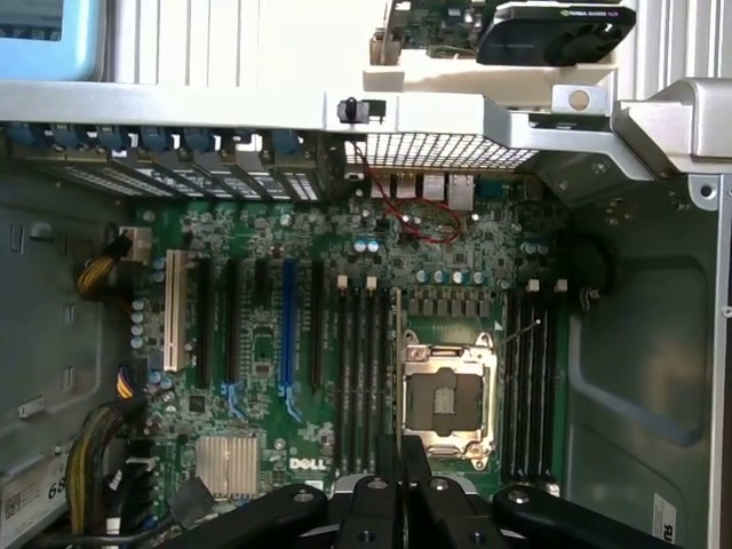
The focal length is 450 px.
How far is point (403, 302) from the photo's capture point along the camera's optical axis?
0.334 m

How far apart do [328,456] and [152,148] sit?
241mm

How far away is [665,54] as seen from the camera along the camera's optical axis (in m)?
0.357

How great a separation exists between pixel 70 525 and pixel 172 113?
255mm

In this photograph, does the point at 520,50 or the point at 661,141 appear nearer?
the point at 661,141

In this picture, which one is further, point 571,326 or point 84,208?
point 571,326

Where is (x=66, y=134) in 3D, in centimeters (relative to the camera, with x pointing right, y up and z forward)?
(-13.9, 6.8, 20.8)

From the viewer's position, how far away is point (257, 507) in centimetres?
9.4

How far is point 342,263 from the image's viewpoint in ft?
1.097

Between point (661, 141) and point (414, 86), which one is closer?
point (661, 141)

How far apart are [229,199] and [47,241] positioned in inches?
4.72

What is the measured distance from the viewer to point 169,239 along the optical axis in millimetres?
331

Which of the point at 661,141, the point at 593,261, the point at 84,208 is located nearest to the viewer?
the point at 661,141

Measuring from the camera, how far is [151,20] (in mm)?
347

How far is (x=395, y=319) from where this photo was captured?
33.3 centimetres

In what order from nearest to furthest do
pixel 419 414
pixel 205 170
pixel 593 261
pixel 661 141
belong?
pixel 661 141, pixel 205 170, pixel 593 261, pixel 419 414

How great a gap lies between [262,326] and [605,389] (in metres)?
0.238

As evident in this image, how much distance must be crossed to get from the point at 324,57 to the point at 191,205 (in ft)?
0.506

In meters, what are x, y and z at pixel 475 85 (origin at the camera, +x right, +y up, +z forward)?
(0.086, 0.151, 0.348)

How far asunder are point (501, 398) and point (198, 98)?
0.281 metres

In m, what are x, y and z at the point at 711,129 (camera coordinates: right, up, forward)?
(0.143, 0.062, 0.184)

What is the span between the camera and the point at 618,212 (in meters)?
0.272

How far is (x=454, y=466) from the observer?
33.4 centimetres
